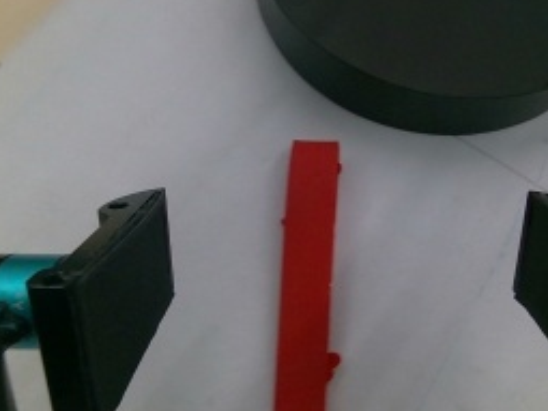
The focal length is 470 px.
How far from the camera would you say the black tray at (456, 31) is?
approx. 17.9 cm
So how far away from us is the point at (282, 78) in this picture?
approx. 18.1 cm
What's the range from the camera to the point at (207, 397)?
approx. 15.1 cm
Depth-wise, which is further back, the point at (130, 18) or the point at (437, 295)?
the point at (130, 18)
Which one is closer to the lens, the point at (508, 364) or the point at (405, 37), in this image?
the point at (508, 364)
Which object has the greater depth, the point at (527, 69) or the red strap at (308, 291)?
the point at (527, 69)
